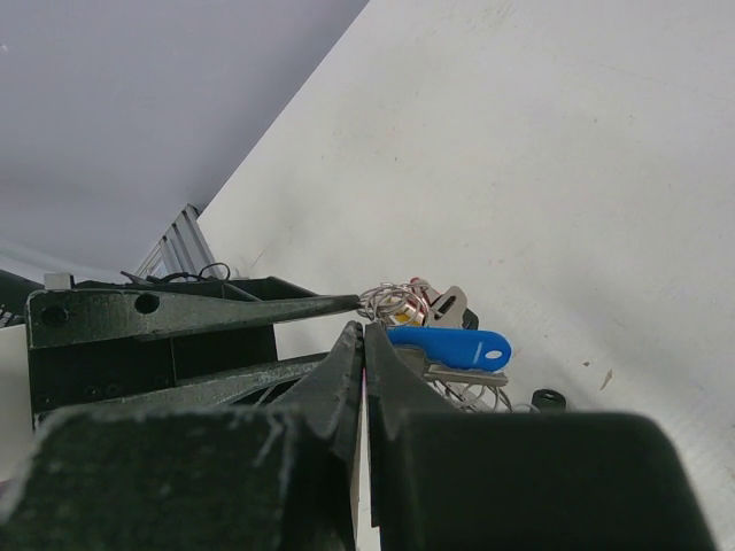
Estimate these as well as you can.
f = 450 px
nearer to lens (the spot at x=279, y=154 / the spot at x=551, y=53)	The spot at x=551, y=53
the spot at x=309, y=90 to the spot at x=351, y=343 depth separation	57.3 cm
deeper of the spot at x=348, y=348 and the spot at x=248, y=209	The spot at x=248, y=209
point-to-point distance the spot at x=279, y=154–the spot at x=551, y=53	39.3 cm
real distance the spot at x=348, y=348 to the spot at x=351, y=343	0.5 cm
